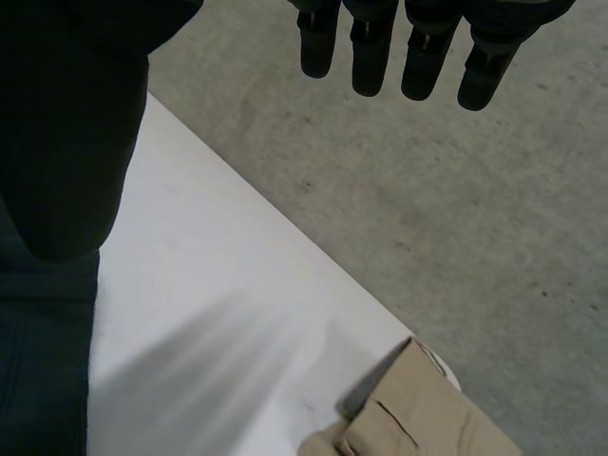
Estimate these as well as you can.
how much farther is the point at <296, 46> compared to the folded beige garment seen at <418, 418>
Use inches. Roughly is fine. By about 13 inches.
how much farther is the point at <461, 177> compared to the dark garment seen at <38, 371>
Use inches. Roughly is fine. By about 17 inches.
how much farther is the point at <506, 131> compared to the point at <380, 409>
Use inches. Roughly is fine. By about 11 inches.
